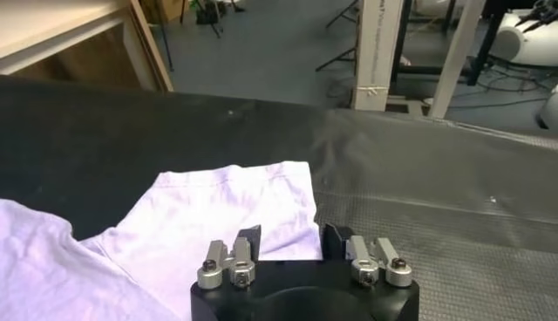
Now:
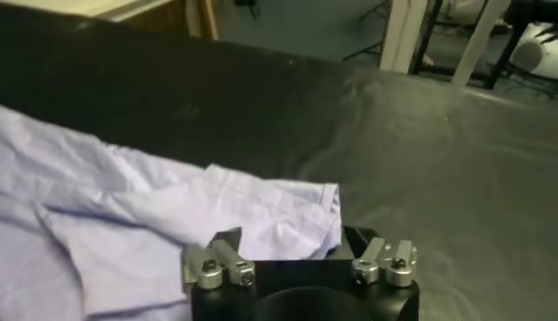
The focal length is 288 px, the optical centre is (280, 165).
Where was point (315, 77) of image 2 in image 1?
[267, 136]
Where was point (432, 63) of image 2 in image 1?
[409, 63]
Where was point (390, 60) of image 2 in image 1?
[368, 71]
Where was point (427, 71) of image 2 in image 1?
[405, 72]
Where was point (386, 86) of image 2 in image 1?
[380, 141]
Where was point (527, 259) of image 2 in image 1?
out of view
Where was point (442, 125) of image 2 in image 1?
[490, 214]
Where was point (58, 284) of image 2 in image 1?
out of view
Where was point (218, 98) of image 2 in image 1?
[106, 200]
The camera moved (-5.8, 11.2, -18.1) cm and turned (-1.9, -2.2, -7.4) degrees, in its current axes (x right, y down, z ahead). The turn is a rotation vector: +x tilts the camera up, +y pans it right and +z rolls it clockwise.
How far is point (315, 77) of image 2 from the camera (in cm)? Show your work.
Same point in image 1: (267, 136)
Lens distortion: small
Corrected for the turn = (267, 136) rotated by (1.9, 2.2, 7.4) degrees = (282, 126)
Shift in y = 126 − 77 = 49 px
Pixels from centre = 126 − 165 = -39 px
Depth = (focal length × move down − pixels from centre × move ahead) / shift = (288 × 11.2 − (-39) × (-18.1)) / 49 = (3225.6 − 705.9) / 49 = 2519.7 / 49 = 51.4 cm
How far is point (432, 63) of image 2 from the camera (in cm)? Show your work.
Same point in image 1: (409, 63)
Lens distortion: small
Corrected for the turn = (409, 63) rotated by (1.9, 2.2, 7.4) degrees = (437, 69)
Shift in y = 69 − 63 = 6 px, too small to triangulate
Depth ≈ 220.6 cm
